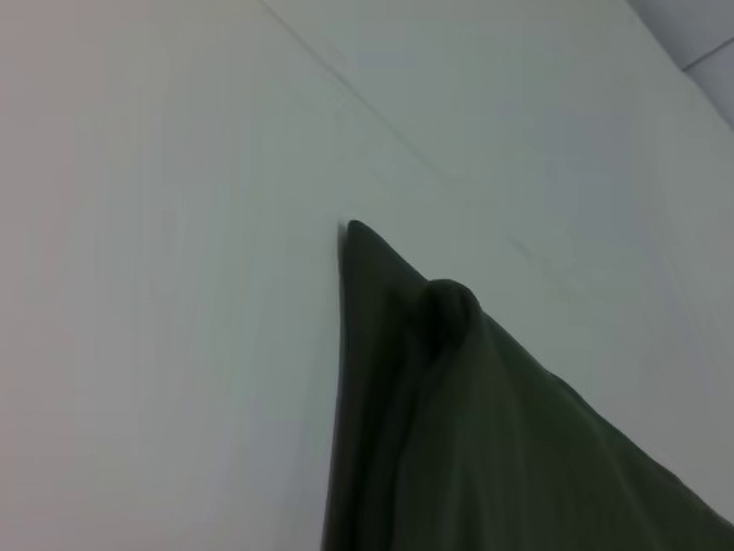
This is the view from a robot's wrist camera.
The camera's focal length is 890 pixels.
Could you estimate how far point (245, 501) is from the camera?
[A] 12 centimeters
[B] 99 centimeters
[C] 24 centimeters
[D] 49 centimeters
[C] 24 centimeters
What depth would a depth sensor at the camera report for point (8, 2)?
[A] 26 centimeters
[B] 13 centimeters
[A] 26 centimeters
Need to know the nearer one: point (235, 204) or point (328, 166).
[A] point (235, 204)
[B] point (328, 166)
[A] point (235, 204)
How far does the camera sit from point (435, 422)?
[A] 32 centimeters
[B] 56 centimeters
[C] 99 centimeters
[A] 32 centimeters
For this image, determine the depth of point (212, 177).
[A] 44 centimeters
[B] 29 centimeters
[B] 29 centimeters
Is the separation between point (135, 27) and the camera under 20 centimeters?
[A] No
[B] Yes
[A] No
how far between point (135, 27) and point (328, 166)
[A] 9 centimeters
[B] 4 centimeters
[C] 39 centimeters
[D] 19 centimeters
[A] 9 centimeters
